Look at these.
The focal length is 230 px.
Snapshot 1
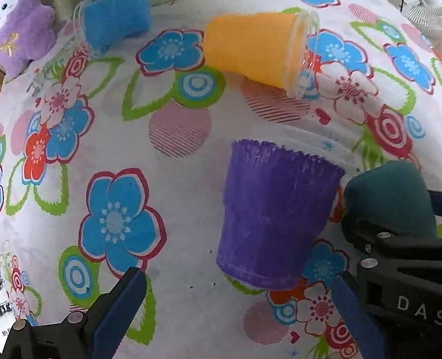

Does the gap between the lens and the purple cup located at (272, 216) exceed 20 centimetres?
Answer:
nope
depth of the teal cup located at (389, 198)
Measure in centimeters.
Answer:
11.2
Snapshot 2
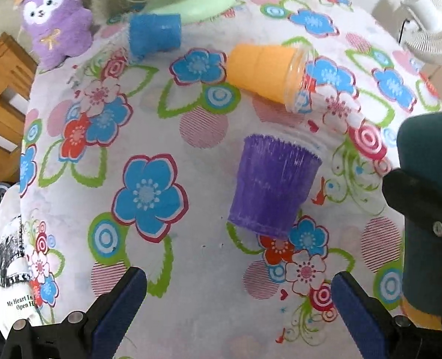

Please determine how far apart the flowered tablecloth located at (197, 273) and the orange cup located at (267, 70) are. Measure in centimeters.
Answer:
20.7
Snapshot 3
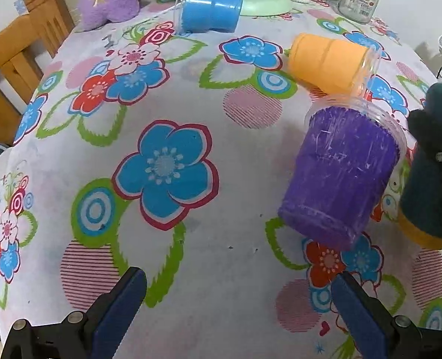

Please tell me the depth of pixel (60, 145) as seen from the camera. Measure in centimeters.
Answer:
19.6
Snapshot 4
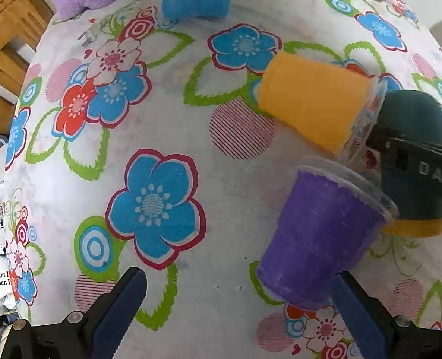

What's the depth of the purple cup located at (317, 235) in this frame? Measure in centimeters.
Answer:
11.1
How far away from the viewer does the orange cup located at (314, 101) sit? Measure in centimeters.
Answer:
13.8
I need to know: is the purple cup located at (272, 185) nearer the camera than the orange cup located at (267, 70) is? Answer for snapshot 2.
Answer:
yep
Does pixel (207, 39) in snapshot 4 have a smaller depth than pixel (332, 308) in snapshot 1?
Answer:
nope
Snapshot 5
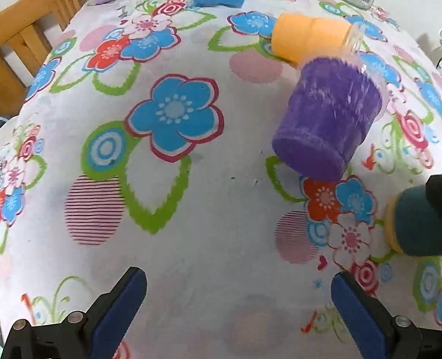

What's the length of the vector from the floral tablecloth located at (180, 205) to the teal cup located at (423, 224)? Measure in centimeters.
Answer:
17.3
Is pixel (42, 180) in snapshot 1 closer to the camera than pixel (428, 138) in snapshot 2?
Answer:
nope
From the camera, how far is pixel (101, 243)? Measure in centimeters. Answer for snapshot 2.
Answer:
22.1
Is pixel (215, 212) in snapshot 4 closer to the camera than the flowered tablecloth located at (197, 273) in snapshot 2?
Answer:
yep
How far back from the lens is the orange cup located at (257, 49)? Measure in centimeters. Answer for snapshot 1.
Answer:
14.1
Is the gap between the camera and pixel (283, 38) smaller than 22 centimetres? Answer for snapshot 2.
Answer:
nope
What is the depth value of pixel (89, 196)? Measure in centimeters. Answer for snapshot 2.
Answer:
24.0
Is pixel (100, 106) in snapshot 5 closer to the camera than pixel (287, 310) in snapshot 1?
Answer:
nope
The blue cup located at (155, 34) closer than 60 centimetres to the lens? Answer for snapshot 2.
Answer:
yep
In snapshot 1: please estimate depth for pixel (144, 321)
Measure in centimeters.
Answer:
15.2
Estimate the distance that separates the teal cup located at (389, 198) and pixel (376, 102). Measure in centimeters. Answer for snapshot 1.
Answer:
12.0
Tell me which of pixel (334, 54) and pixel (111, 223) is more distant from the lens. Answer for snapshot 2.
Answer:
pixel (334, 54)
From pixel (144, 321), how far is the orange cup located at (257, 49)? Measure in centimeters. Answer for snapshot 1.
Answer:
22.4
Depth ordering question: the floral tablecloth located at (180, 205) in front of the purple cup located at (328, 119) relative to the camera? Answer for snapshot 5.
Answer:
nope
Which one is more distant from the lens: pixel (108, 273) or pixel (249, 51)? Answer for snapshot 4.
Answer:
pixel (249, 51)
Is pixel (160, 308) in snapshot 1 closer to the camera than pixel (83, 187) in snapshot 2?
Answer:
yep
